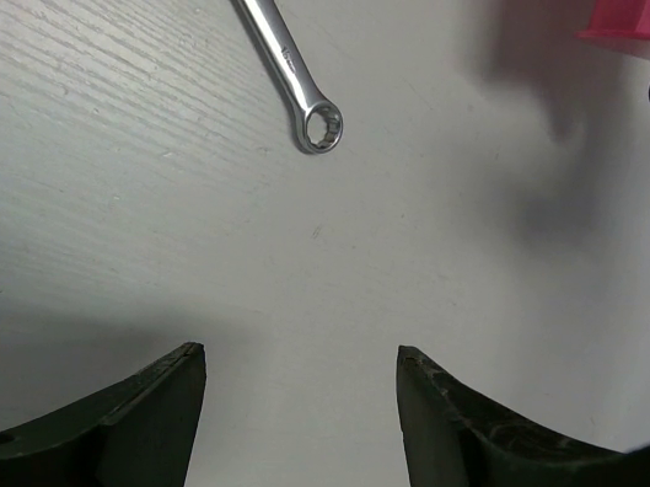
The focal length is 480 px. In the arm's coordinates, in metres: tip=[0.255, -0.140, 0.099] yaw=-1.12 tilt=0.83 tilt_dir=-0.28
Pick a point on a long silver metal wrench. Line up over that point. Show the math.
Long silver metal wrench: pixel (307, 101)
Going straight down, the gripper lands at: (191, 290)
Error right in the picture: about 0.055 m
Error up in the picture: about 0.081 m
Picture right, in the arm's axes = (cos(yaw), sin(yaw)) = (cos(-1.12), sin(-1.12)) = (0.436, -0.900)
Picture up, in the arm's axes = (-sin(yaw), cos(yaw)) = (0.900, 0.436)
Move = error right * picture right + error up * picture up = 0.055 * (0.436, -0.900) + 0.081 * (0.900, 0.436) = (0.097, -0.014) m
Target = tip + move = (0.255, -0.140) + (0.097, -0.014) = (0.352, -0.154) m
Length of the move = sqrt(0.097^2 + (-0.014)^2) = 0.098 m
Lined up before the move (within 0.02 m)? 0.098 >= 0.02, so no
